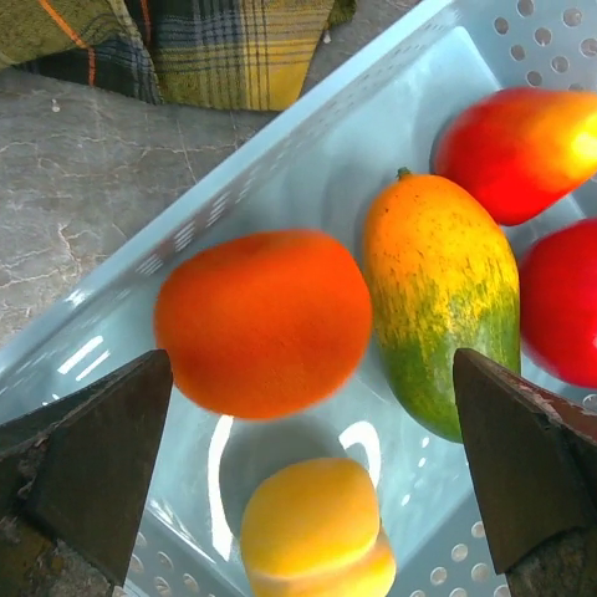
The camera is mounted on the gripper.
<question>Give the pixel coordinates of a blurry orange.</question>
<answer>(x=263, y=321)</answer>
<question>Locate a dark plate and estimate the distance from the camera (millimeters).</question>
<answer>I'd need a view that shows the dark plate, and this one doesn't.</answer>
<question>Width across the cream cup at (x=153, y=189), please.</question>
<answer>I can't spot any cream cup.</answer>
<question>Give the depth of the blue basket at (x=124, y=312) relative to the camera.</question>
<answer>around 200 mm</answer>
